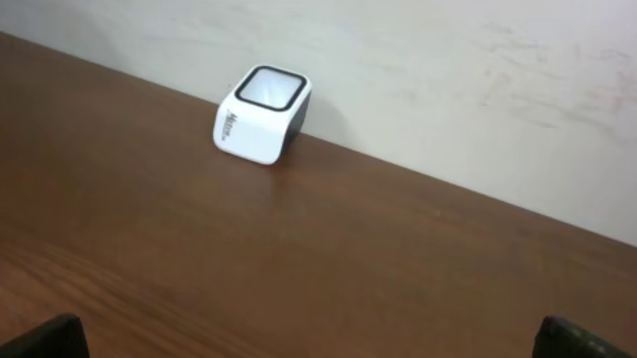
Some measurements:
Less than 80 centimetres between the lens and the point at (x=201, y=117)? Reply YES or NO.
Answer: YES
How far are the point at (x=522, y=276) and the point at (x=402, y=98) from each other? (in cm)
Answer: 26.9
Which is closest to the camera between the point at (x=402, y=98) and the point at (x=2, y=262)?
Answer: point at (x=2, y=262)
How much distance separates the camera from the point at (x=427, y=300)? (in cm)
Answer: 39.4
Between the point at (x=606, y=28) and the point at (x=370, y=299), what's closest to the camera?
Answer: point at (x=370, y=299)
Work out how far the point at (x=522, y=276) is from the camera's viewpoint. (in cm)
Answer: 46.5
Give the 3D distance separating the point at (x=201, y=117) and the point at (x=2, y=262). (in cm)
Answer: 35.6
